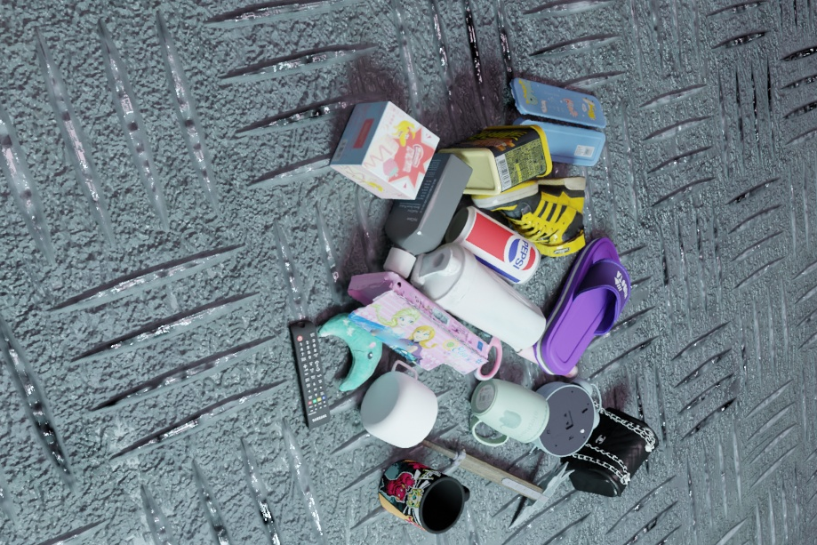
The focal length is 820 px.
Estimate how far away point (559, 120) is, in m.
1.273
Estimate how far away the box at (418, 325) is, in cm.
111.8
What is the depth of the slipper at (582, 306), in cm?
135.8
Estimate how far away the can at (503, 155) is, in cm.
115.4
